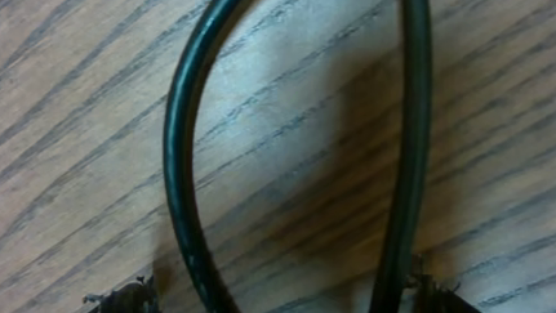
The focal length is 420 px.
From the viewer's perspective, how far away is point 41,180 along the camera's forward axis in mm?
105

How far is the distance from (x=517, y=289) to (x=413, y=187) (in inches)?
1.32

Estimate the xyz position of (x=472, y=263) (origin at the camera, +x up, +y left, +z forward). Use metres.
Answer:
(-0.024, -0.043, 0.091)

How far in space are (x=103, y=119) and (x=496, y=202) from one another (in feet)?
0.295

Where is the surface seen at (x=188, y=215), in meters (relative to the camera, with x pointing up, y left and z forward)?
(-0.014, 0.021, 0.099)

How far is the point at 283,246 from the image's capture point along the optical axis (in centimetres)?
9.8

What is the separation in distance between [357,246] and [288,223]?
0.055 ft

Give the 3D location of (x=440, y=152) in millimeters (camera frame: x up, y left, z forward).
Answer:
(1, -35, 88)

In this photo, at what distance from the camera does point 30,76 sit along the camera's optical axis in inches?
3.93

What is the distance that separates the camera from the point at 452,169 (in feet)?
0.289

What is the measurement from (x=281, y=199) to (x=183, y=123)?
0.028 meters

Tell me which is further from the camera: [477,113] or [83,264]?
[83,264]

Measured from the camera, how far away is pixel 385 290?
0.095 m

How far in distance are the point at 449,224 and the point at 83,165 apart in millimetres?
86

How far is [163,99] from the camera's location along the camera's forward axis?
0.095m

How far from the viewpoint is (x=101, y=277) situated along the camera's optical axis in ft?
0.353

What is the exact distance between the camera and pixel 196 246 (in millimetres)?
100

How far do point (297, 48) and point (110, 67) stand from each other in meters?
0.043

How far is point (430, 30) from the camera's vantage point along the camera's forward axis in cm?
8.3
